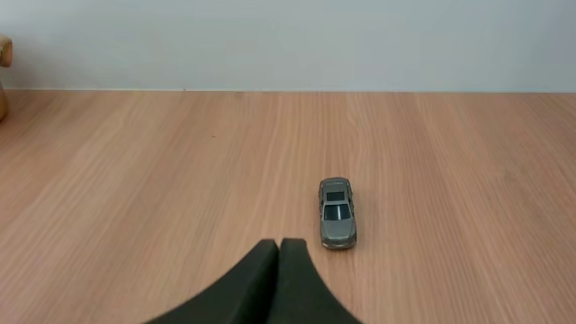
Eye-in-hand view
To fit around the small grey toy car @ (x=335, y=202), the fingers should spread 2.5cm.
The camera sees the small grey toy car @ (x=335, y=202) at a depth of 29.5cm.
